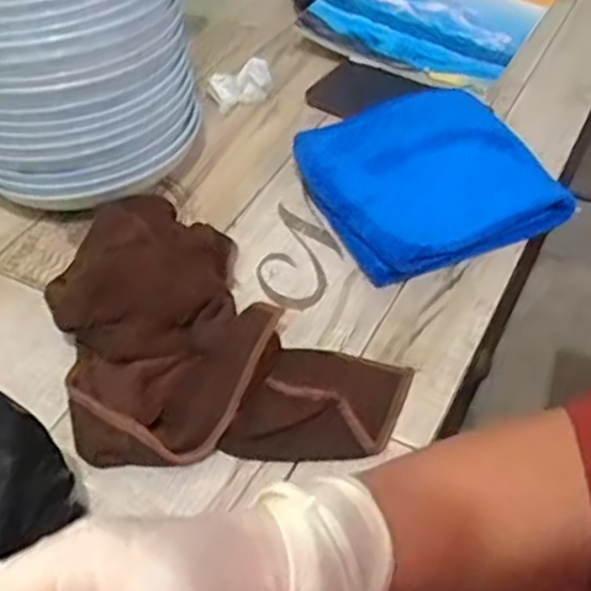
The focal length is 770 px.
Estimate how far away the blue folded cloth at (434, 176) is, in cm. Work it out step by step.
Edge pixels: (321, 216), (528, 146)
Actual size ~ 17.3 cm
Size in the image = sqrt((528 - 321)**2 + (216 - 146)**2) = 219 px
Distance = focal length * actual size / size in the image = 770 * 17.3 / 219 = 60.8 cm
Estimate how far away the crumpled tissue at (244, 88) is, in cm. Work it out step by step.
Edge pixels: (210, 95), (270, 69)
Actual size ~ 6.1 cm
Size in the image = sqrt((270 - 210)**2 + (95 - 69)**2) = 65 px
Distance = focal length * actual size / size in the image = 770 * 6.1 / 65 = 72.3 cm
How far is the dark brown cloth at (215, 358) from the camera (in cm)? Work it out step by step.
Edge pixels: (66, 374), (414, 374)
Actual size ~ 23.3 cm
Size in the image = 414 - 66 = 348 px
Distance = focal length * actual size / size in the image = 770 * 23.3 / 348 = 51.6 cm
